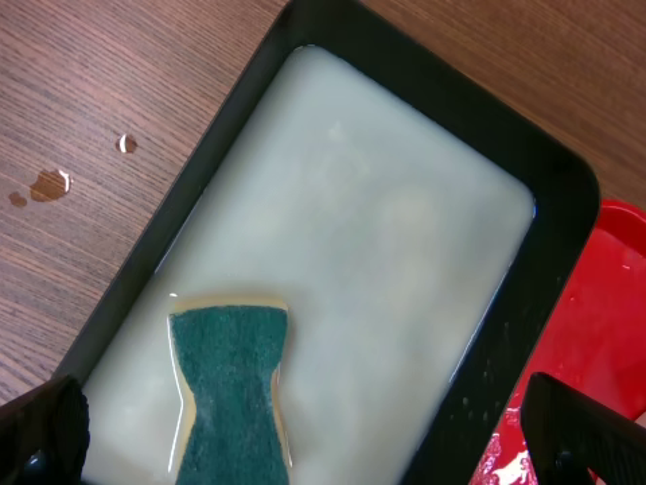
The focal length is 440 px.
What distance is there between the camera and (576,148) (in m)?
0.276

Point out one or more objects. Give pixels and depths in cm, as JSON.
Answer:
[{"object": "green sponge", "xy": [232, 391], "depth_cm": 19.6}]

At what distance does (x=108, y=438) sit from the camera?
208 mm

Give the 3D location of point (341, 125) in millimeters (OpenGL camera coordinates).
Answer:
(10, 64, -241)

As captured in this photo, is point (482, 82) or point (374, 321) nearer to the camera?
point (374, 321)

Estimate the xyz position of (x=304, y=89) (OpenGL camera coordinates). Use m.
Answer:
(-0.010, 0.083, -0.238)

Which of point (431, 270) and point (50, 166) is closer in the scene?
point (50, 166)

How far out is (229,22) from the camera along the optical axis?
23.4cm

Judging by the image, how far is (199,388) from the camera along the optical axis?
0.195 meters

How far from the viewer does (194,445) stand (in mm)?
195

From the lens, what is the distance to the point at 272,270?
23.0 centimetres

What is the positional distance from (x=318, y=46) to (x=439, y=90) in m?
0.070

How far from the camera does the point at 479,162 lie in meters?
0.257

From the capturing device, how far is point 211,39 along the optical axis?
0.232 meters

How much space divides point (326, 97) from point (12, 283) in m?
0.186

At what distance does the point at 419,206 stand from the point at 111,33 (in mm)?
188

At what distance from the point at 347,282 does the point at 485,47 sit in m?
0.165
